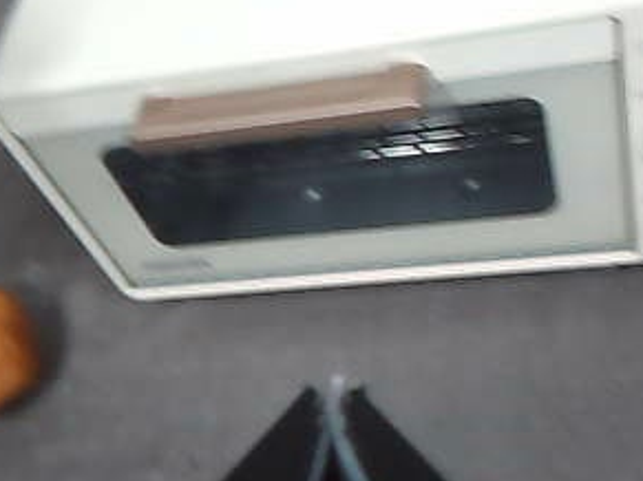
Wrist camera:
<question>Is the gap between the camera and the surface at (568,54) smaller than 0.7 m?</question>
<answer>yes</answer>
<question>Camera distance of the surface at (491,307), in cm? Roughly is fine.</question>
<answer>56 cm</answer>
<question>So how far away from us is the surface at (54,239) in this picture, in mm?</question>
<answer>688 mm</answer>
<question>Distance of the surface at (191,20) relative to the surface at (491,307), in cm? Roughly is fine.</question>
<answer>24 cm</answer>
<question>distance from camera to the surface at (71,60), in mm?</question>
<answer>464 mm</answer>
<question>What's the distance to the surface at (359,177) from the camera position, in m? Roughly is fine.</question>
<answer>0.50 m</answer>
